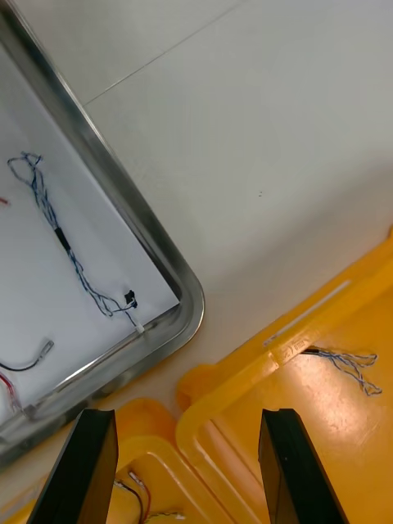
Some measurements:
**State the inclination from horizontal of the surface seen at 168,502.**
0 deg

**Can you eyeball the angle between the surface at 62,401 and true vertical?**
32 deg

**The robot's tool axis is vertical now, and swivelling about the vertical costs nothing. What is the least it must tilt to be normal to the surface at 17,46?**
53 deg

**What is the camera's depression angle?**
79 deg

